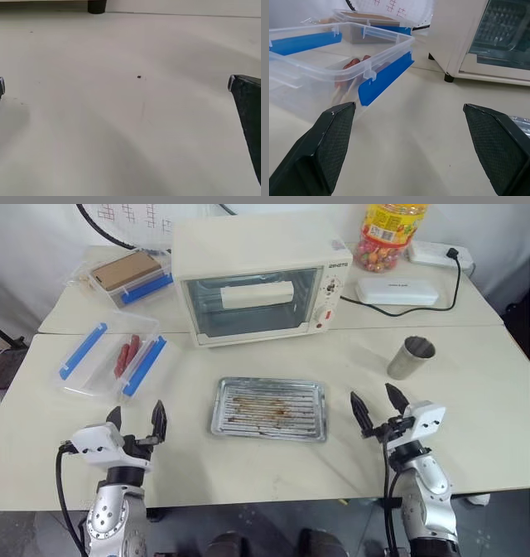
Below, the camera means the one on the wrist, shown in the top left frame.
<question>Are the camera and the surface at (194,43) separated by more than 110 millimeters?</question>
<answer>yes</answer>
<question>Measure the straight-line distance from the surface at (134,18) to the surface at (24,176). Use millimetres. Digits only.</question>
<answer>198</answer>
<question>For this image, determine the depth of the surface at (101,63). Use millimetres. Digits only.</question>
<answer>222</answer>
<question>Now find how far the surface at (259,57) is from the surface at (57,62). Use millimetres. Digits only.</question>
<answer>136</answer>
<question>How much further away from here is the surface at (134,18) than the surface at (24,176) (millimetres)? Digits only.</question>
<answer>161</answer>
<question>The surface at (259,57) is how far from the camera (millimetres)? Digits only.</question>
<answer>226</answer>
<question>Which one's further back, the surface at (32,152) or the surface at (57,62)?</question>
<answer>surface at (57,62)</answer>
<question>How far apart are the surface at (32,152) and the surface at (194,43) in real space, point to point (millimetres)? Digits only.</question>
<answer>150</answer>
